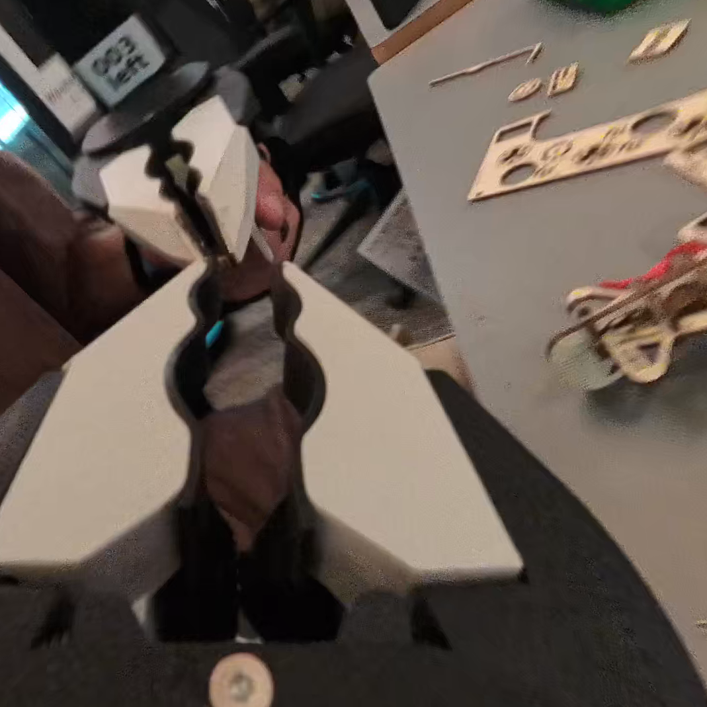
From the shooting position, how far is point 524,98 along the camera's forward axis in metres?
0.48

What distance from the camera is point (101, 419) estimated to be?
79mm

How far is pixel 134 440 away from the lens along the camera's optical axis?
7.7 cm

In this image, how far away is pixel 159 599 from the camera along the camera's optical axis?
0.656ft

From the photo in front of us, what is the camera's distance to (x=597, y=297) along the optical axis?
0.26 meters

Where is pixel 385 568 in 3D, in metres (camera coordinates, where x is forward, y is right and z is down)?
(0.068, 0.003, 0.026)

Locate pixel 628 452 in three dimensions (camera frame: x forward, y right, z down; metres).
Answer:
(0.242, 0.104, 0.038)

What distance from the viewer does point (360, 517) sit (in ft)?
0.24

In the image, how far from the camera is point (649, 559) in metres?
0.21

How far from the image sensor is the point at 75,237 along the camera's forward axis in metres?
0.38

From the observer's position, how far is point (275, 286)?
12.4 cm

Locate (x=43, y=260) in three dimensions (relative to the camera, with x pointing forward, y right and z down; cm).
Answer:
(36.0, -23.7, -7.0)
